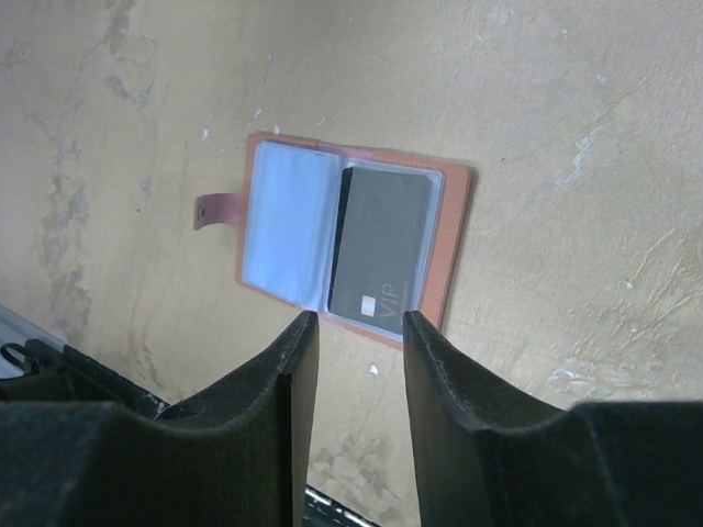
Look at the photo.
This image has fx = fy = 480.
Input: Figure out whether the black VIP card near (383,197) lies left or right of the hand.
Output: It's right for the black VIP card near (383,197).
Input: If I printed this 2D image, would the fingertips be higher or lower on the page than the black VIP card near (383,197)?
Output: In the 2D image, the fingertips appear lower than the black VIP card near (383,197).
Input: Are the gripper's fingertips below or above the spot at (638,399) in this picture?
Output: The gripper's fingertips appear above the spot at (638,399) in the picture.
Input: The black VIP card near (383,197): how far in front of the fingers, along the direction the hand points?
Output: 4.4 inches along the approach axis.
